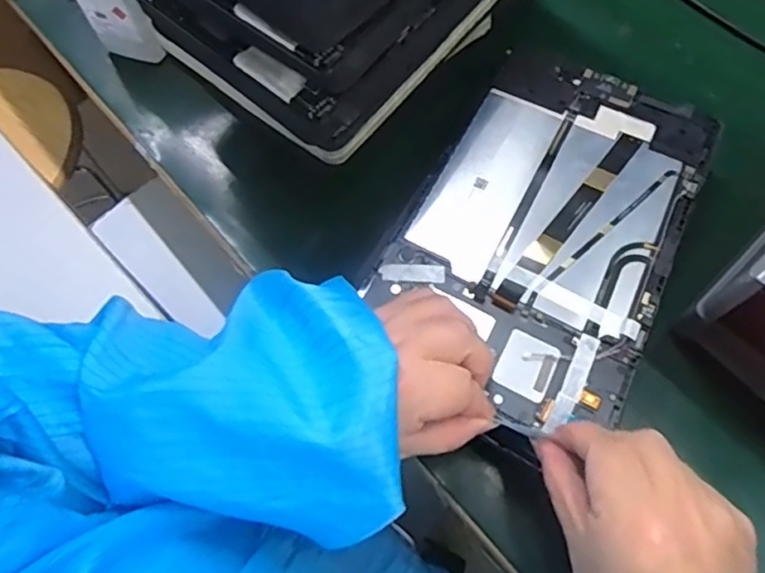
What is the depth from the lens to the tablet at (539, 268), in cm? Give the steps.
Opposite edges: (639, 88), (501, 424)
Physical size across the line of sight: about 21.6 cm
Size in the image = sqrt((639 - 501)^2 + (424 - 88)^2) = 363 px
Focal length: about 600 px
Depth = focal length * physical size / size in the image = 600 * 21.6 / 363 = 35.7 cm
